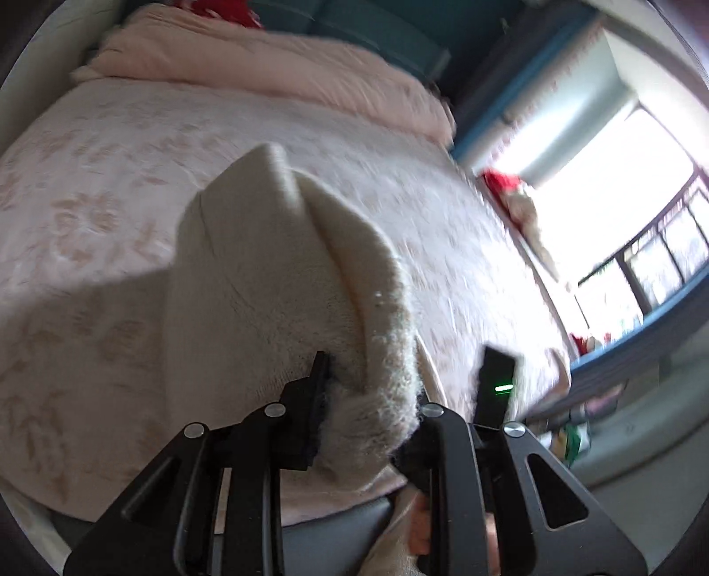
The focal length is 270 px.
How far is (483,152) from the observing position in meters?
1.668

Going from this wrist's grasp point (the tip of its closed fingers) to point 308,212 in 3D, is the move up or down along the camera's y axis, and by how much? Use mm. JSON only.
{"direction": "up", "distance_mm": 81}

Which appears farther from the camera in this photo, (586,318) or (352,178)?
(586,318)

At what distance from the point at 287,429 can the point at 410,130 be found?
141.1 cm

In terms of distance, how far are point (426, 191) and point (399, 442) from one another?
85.7 cm

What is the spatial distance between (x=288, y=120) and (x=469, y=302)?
0.683 m

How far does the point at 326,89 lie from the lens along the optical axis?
80.2 centimetres

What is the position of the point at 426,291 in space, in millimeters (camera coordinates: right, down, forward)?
(139, 5, 509)

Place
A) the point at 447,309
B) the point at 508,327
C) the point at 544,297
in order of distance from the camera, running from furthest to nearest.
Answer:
the point at 544,297, the point at 508,327, the point at 447,309

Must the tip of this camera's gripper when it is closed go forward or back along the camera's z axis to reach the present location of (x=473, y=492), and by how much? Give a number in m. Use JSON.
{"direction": "back", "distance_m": 0.084}

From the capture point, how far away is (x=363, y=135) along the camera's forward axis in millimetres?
851

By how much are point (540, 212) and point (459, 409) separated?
5.573 ft

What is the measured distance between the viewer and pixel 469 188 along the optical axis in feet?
3.659

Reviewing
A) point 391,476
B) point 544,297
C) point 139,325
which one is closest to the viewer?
point 139,325

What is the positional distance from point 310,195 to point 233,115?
0.618 metres

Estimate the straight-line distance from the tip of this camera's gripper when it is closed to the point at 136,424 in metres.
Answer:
0.228

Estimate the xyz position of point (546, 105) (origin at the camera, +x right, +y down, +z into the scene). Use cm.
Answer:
(141.5, -134.8, 126.8)

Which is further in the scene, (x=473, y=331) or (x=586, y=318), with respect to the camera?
(x=586, y=318)

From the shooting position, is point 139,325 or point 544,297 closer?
point 139,325

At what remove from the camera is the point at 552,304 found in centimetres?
129.7

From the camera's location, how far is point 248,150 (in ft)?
1.610

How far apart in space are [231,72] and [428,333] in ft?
2.987

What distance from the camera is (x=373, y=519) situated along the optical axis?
24.7 cm

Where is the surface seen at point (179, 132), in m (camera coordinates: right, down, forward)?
(-0.367, -0.332, 0.419)

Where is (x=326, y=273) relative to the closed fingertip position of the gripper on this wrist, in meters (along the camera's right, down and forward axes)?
(-0.013, -0.043, 0.008)

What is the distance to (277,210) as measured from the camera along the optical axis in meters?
0.152

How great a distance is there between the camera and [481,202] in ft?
3.540
